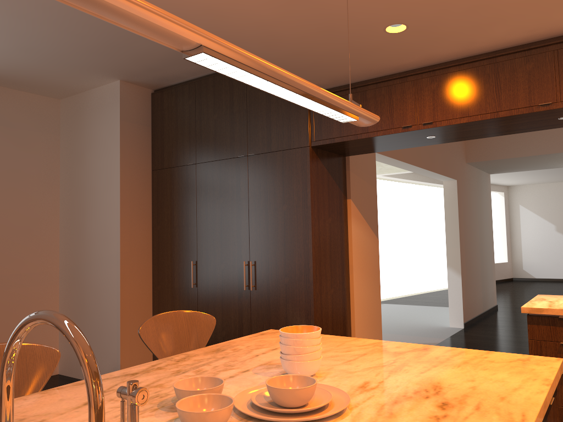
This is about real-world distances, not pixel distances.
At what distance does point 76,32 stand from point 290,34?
1.85 metres

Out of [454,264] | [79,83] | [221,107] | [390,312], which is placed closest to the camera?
[221,107]

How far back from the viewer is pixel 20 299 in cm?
496

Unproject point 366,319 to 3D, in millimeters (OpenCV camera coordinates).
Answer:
(802, 1025, 4604)

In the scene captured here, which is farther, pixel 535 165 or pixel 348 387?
pixel 535 165

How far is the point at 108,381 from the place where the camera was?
1567 millimetres

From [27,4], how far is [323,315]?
315 centimetres

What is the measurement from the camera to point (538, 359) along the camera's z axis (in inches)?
67.7

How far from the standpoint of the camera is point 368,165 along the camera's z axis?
4844 millimetres

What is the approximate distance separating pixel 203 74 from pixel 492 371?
3926 mm

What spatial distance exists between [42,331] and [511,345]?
5504 mm

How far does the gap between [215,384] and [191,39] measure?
3.02 feet

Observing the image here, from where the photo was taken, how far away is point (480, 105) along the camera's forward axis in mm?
3265

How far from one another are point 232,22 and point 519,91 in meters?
1.87

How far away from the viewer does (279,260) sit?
412 cm

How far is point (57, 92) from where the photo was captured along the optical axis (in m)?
5.16

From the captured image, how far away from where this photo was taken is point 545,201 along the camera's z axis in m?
15.0

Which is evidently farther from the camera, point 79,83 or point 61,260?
point 61,260

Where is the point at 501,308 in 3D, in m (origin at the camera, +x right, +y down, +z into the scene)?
(4.20, 1.87, 9.33)

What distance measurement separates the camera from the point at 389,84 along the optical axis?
3.64 metres

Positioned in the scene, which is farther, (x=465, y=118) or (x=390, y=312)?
(x=390, y=312)

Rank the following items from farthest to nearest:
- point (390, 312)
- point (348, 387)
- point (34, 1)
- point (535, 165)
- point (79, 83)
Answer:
1. point (390, 312)
2. point (535, 165)
3. point (79, 83)
4. point (34, 1)
5. point (348, 387)

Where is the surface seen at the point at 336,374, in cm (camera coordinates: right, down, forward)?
(18, 53, 159)
